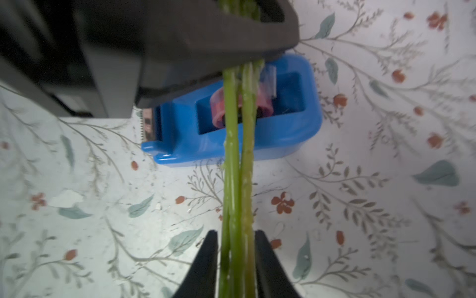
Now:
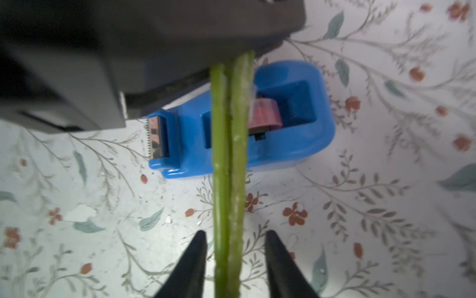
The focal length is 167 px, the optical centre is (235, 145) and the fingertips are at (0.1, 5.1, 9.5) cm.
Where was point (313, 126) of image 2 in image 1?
[302, 116]
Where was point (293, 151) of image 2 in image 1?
[282, 138]
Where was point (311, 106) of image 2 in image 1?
[301, 96]
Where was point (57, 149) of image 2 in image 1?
[43, 133]
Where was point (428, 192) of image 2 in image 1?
[404, 185]
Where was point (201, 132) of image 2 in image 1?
[195, 119]
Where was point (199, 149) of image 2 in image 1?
[192, 135]
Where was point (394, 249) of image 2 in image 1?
[372, 237]
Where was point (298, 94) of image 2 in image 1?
[290, 86]
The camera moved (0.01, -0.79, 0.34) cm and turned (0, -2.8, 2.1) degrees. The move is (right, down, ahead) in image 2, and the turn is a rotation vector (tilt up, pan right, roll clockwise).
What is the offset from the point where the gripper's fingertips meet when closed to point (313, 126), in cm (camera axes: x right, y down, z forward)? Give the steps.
Match in image 1: (302, 116)
Lens distortion: small
With the camera's turn undone = (302, 116) rotated by (0, 2.8, -2.1) degrees = (311, 113)
Parallax in y = 113 - 126 = -13 px
Pixels from centre = 113 - 145 = -32 px
Depth = (focal length * move down - pixels from centre * move ahead) / parallax = (167 * (-0.79) - (-32) * 0.34) / (-13) = (-131.93 - (-10.88)) / (-13) = -121.05 / (-13) = 9.3 cm
Right of the camera = (x - centre x) * depth / focal length = (313 - 235) * 9.3 / 167 = 4.3 cm
Down from the camera = (y - centre y) * depth / focal length = (126 - 145) * 9.3 / 167 = -1.1 cm
From the fingertips = (right, down, depth) - fingertips = (4.3, -1.1, 9.3) - (0.1, 5.1, 9.5) = (4.2, -6.2, -0.2) cm
Between the fingers? no
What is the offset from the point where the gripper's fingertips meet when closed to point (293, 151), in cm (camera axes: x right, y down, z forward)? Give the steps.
Match in image 1: (282, 138)
Lens distortion: small
With the camera's turn undone = (282, 138) rotated by (0, 2.8, -2.1) degrees = (291, 136)
Parallax in y = 136 - 151 = -15 px
Pixels from centre = 136 - 145 = -9 px
Depth = (focal length * move down - pixels from centre * move ahead) / parallax = (167 * (-0.79) - (-9) * 0.34) / (-15) = (-131.93 - (-3.06)) / (-15) = -128.87 / (-15) = 8.6 cm
Right of the camera = (x - centre x) * depth / focal length = (293 - 235) * 8.6 / 167 = 3.0 cm
Down from the camera = (y - centre y) * depth / focal length = (151 - 145) * 8.6 / 167 = 0.3 cm
From the fingertips = (right, down, depth) - fingertips = (3.0, 0.3, 8.6) - (0.1, 5.1, 9.5) = (2.9, -4.8, -0.9) cm
Between the fingers? no
